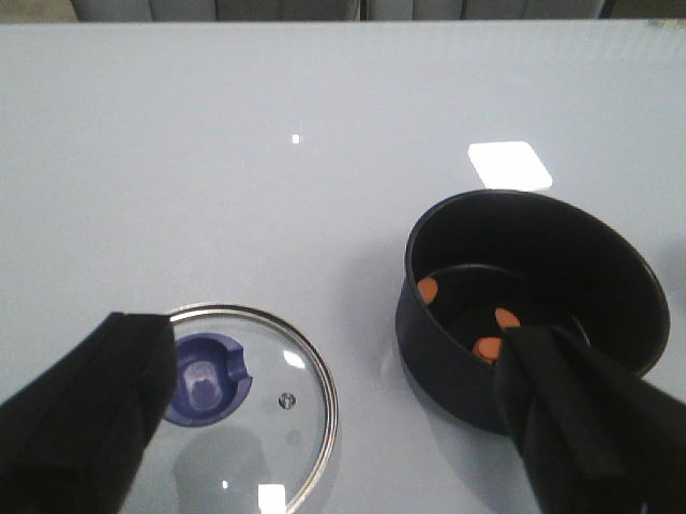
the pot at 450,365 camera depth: 32.8 centimeters
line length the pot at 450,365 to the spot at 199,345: 15.7 centimeters
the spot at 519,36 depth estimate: 80.3 centimeters
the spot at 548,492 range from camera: 8.8 centimeters
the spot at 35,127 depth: 55.5 centimeters
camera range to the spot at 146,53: 67.9 centimeters
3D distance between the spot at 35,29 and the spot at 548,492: 81.3 centimeters
